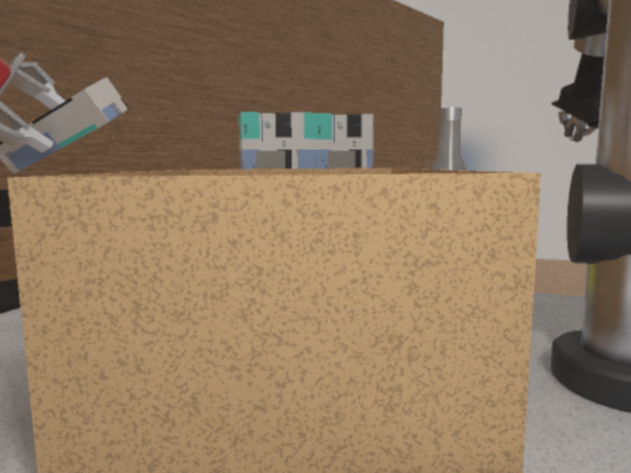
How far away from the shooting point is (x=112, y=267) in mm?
262

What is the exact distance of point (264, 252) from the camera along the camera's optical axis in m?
0.264

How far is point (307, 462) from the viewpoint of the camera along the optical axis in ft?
0.938

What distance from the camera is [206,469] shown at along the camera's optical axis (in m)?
0.284

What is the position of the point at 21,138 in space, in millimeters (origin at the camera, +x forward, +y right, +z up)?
(534, -343, 114)

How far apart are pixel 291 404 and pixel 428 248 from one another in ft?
0.411

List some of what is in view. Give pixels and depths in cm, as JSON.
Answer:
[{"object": "box", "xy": [65, 123], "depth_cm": 55.4}]

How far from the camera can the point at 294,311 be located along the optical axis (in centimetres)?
27.0

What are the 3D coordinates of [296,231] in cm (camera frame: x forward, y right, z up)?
(26.3, -1.1, 0.3)

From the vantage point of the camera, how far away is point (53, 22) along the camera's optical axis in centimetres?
233.5

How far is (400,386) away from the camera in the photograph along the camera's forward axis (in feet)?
0.920

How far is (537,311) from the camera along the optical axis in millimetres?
700
